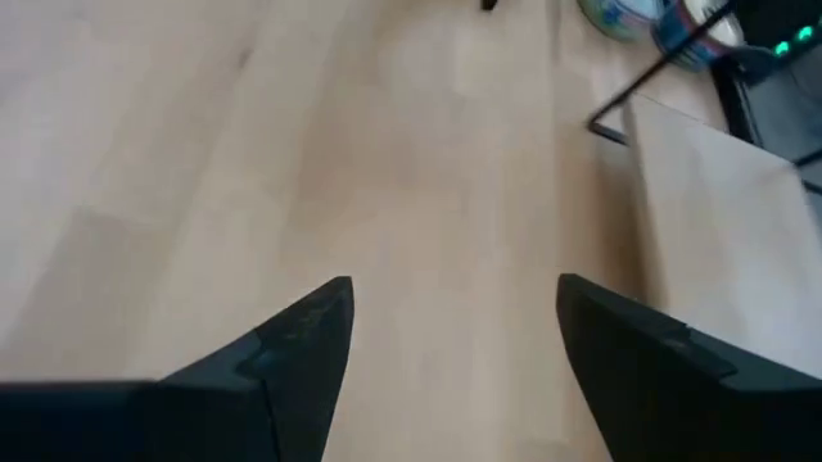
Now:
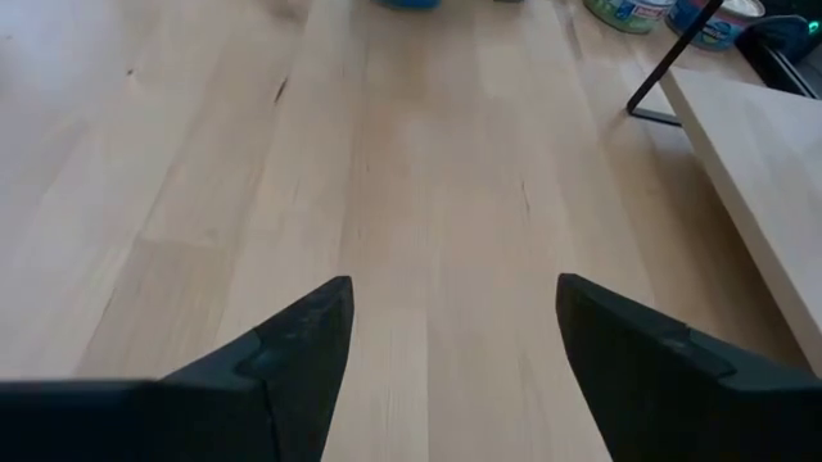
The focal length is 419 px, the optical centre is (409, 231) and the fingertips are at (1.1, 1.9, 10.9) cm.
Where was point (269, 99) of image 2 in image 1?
[226, 68]
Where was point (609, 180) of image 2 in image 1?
[551, 194]
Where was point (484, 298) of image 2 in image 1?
[412, 297]
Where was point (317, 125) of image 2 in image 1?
[274, 104]
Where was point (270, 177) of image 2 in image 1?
[218, 156]
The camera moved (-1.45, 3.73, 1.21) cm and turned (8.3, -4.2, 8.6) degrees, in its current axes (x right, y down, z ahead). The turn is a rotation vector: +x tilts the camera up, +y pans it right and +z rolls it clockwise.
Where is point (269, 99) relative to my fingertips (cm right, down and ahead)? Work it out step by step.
Same point in image 1: (226, 68)
Lens distortion: small
With the camera's turn undone = (226, 68) rotated by (-8.3, 4.2, -8.6) degrees = (251, 163)
Shift in y = 163 − 99 = 64 px
Pixels from centre = 163 − 231 = -68 px
Depth = (focal length × move down − pixels from centre × move ahead) ÷ shift = (419 × 3.73 − (-68) × 1.21) ÷ 64 = (1562.87 − (-82.28)) ÷ 64 = 1645.15 ÷ 64 = 25.7 cm
Right of the camera = (x − centre x) × depth ÷ focal length = (269 − 409) × 25.7 ÷ 419 = -8.6 cm
Down from the camera = (y − centre y) × depth ÷ focal length = (99 − 231) × 25.7 ÷ 419 = -8.1 cm
Offset = (right, down, depth) − fingertips = (-8.6, -8.1, 25.7) − (1.1, 1.9, 10.9) = (-9.7, -10.0, 14.8) cm
Would closing now pinch that exact spot? no
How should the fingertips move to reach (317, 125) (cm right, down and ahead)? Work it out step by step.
Same point in image 1: (274, 104)
Lens distortion: small
With the camera's turn undone = (274, 104) rotated by (-8.3, 4.2, -8.6) degrees = (298, 188)
Shift in y = 188 − 125 = 63 px
Pixels from centre = 188 − 231 = -43 px
Depth = (focal length × move down − pixels from centre × move ahead) ÷ shift = (419 × 3.73 − (-43) × 1.21) ÷ 63 = (1562.87 − (-52.03)) ÷ 63 = 1614.9 ÷ 63 = 25.6 cm
Right of the camera = (x − centre x) × depth ÷ focal length = (317 − 409) × 25.6 ÷ 419 = -5.6 cm
Down from the camera = (y − centre y) × depth ÷ focal length = (125 − 231) × 25.6 ÷ 419 = -6.5 cm
Offset = (right, down, depth) − fingertips = (-5.6, -6.5, 25.6) − (1.1, 1.9, 10.9) = (-6.7, -8.4, 14.7) cm
Would closing now pinch that exact spot? no
